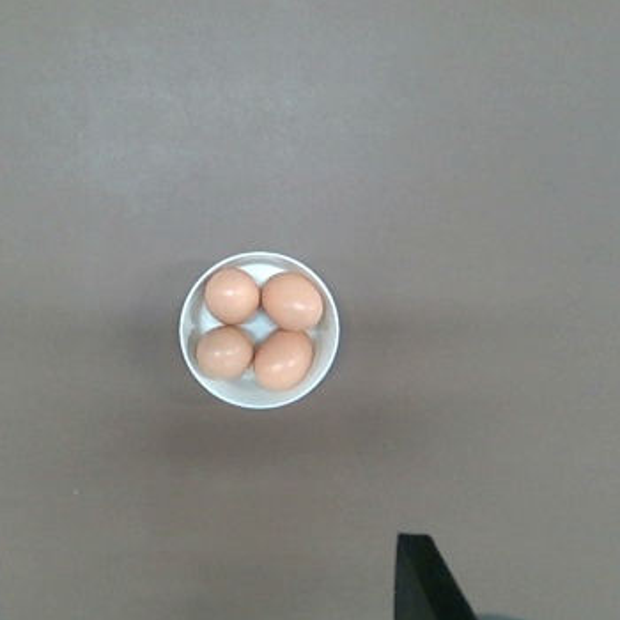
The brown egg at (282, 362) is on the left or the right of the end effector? right
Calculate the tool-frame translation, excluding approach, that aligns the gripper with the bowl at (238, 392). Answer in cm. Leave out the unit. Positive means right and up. (0.9, -5.4)
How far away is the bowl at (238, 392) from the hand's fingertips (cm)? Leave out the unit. 36.4
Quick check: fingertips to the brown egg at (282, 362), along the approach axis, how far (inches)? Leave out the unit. 13.8
